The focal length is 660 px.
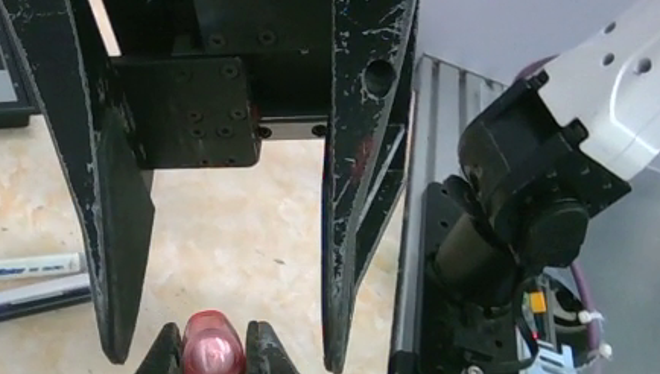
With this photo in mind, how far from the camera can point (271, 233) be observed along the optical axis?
0.471 meters

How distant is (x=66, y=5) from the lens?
16.7 centimetres

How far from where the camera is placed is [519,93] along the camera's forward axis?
1.356 ft

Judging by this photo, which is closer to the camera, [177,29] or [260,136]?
[177,29]

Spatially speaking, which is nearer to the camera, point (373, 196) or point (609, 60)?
point (373, 196)

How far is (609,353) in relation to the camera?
491 mm

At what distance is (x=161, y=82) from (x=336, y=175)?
0.069m

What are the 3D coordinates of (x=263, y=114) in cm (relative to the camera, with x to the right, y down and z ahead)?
(-2.3, -2.4, 22.6)

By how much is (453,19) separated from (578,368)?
0.380 meters

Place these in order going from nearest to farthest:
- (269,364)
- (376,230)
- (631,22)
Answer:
(269,364), (376,230), (631,22)

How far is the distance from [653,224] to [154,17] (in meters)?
0.570

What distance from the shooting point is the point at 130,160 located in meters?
0.205

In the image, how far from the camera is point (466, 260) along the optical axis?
45.5 centimetres

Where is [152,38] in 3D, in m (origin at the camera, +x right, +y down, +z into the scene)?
(-0.056, -0.046, 0.204)

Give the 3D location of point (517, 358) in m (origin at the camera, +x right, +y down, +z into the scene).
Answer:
(0.123, 0.115, 0.456)

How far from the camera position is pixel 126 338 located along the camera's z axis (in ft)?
0.629

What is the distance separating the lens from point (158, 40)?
0.672 feet

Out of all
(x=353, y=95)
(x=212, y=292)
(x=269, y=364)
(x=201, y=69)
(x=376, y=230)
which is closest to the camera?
(x=269, y=364)

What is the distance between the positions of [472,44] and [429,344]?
0.393 metres

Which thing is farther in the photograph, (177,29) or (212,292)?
(212,292)

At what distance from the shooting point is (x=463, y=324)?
0.456 metres

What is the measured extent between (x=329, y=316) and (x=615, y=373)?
379 millimetres

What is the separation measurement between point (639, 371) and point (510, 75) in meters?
0.351
